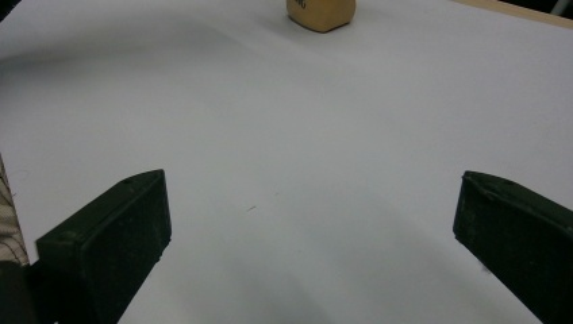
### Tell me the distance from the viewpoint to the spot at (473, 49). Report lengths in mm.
about 298mm

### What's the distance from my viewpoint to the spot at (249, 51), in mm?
about 316mm

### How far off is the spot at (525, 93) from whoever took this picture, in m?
about 0.247m

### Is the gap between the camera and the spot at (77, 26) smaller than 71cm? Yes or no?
yes

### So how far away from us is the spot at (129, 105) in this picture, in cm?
about 26.5cm

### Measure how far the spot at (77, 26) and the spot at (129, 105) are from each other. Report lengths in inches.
about 8.5in

